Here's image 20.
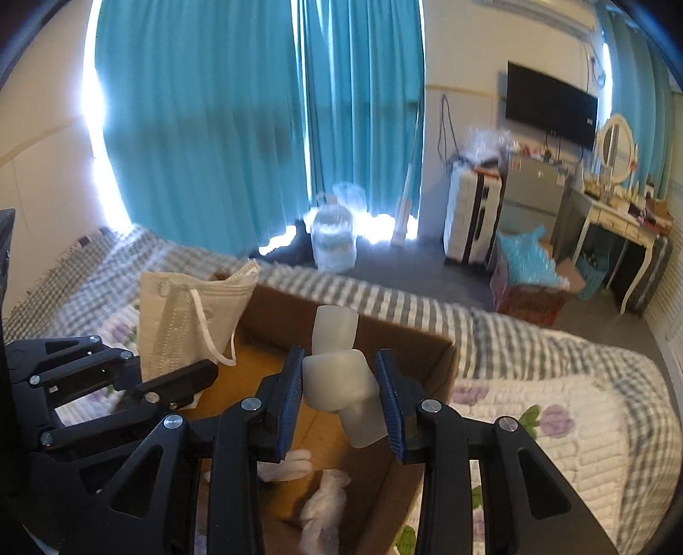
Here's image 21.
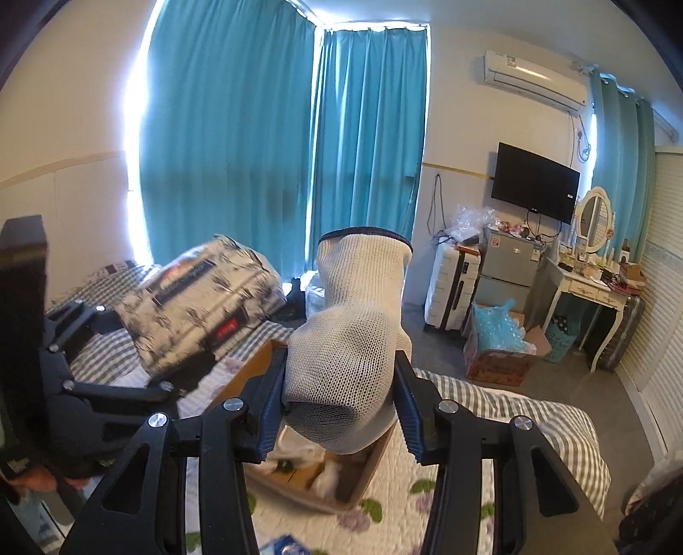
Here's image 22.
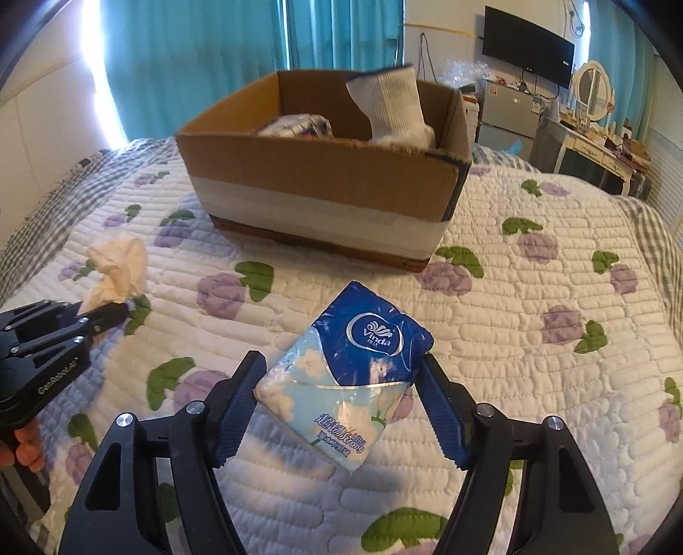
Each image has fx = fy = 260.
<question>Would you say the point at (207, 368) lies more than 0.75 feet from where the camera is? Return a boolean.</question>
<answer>false</answer>
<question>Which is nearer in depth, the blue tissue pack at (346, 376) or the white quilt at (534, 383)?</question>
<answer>blue tissue pack</answer>
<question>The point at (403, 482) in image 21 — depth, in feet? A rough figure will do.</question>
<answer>1</answer>
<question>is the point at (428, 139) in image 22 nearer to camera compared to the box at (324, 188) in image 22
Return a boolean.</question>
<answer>false</answer>
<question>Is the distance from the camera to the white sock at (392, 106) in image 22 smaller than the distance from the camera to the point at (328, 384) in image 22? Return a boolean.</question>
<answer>false</answer>
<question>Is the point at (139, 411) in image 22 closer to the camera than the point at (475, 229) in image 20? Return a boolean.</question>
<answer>true</answer>
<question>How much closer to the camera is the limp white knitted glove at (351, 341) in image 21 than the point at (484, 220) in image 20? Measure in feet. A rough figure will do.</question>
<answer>4</answer>
